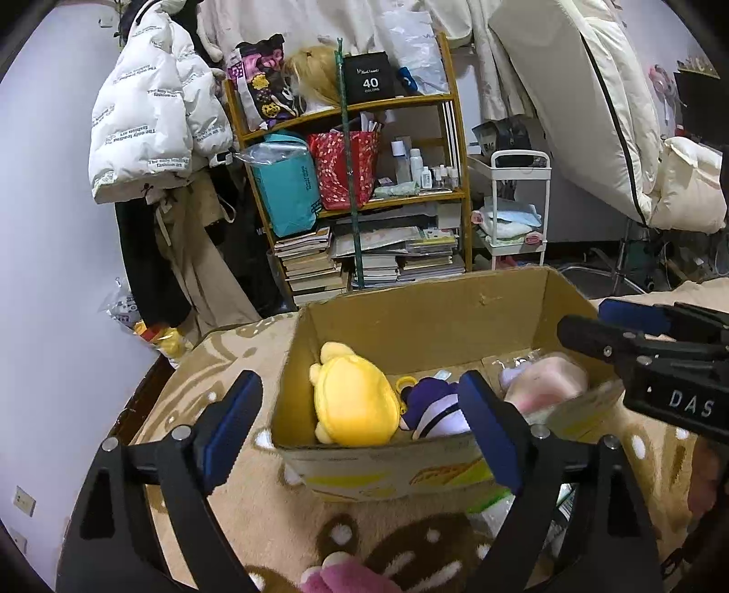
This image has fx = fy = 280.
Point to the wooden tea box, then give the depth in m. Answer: not found
